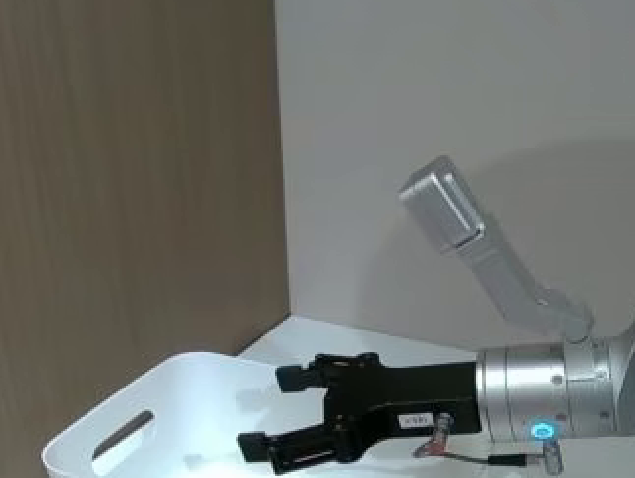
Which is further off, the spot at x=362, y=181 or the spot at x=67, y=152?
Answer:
The spot at x=362, y=181.
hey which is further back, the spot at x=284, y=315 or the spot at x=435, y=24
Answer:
The spot at x=284, y=315.
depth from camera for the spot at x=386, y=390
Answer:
About 0.476 m.
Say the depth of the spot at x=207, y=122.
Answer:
About 0.813 m.
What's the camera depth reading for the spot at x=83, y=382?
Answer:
About 0.711 m.
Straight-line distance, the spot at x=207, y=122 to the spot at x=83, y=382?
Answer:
About 0.291 m.
